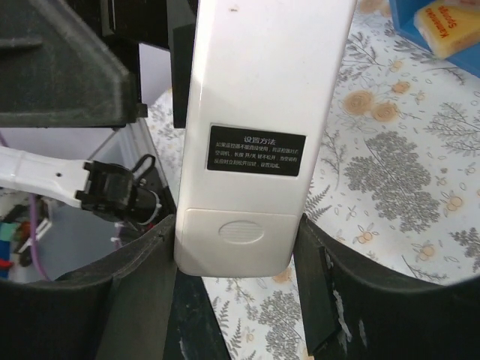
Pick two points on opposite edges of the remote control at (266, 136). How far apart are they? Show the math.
Actual size ≈ 5.1 cm
Opposite edges: (186, 128), (320, 142)
Size in pixels = sqrt((320 - 186)^2 + (142 - 128)^2) = 135 px
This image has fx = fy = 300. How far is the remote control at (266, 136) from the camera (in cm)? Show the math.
Depth = focal length * actual size / size in pixels = 300 * 5.1 / 135 = 11.3 cm
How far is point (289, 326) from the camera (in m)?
0.352
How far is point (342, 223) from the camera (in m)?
0.362
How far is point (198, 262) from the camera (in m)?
0.125
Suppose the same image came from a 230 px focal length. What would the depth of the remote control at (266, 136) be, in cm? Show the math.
Depth = focal length * actual size / size in pixels = 230 * 5.1 / 135 = 8.7 cm
